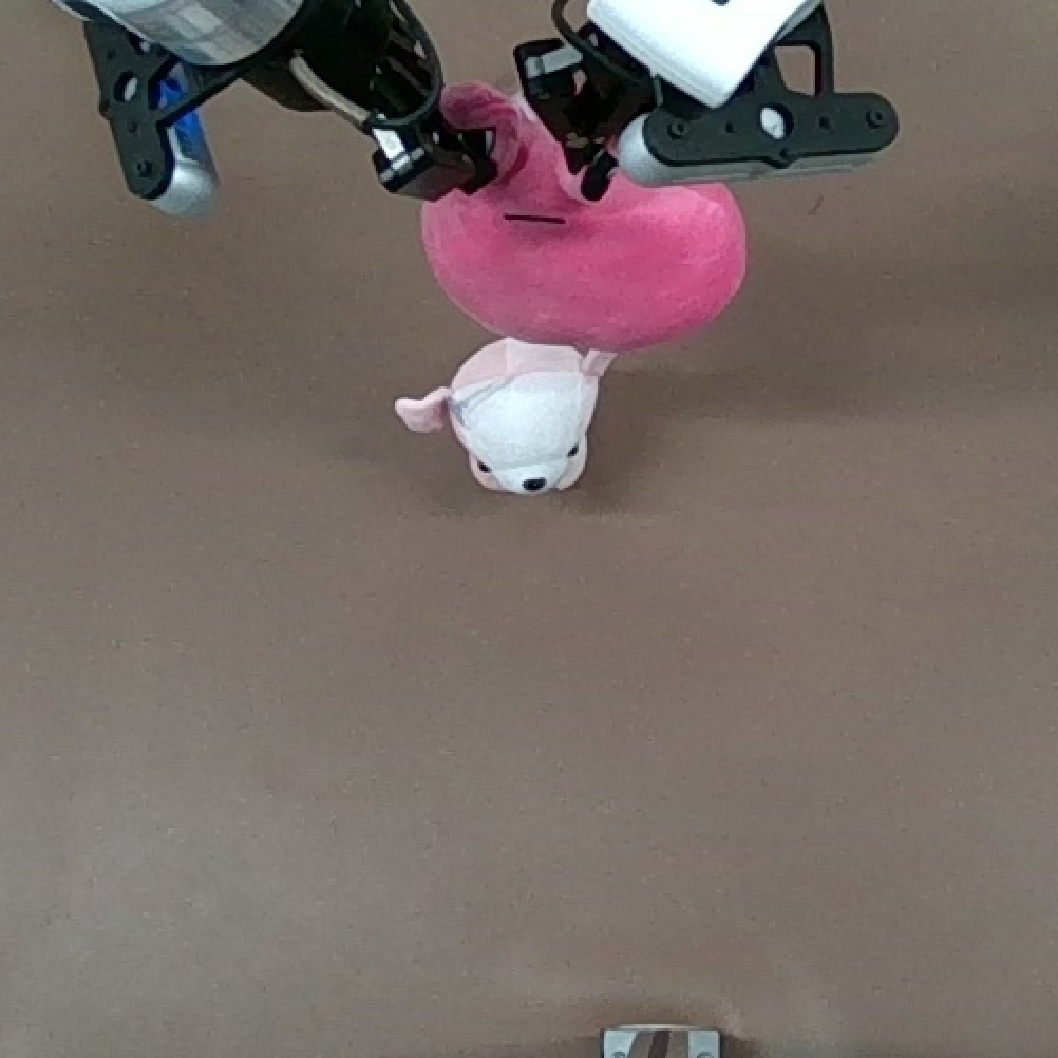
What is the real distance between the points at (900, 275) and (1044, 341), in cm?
12.9
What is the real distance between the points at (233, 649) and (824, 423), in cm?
49.6
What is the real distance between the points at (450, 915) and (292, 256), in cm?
55.1
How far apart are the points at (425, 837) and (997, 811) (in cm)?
41.9
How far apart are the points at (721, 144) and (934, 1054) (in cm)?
71.3
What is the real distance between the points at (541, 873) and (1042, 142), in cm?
73.3
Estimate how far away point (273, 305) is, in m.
1.175
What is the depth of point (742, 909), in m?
0.998
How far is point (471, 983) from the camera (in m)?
0.985
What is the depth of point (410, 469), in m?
1.121
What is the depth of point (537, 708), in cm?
105.0
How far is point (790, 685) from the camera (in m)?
1.052
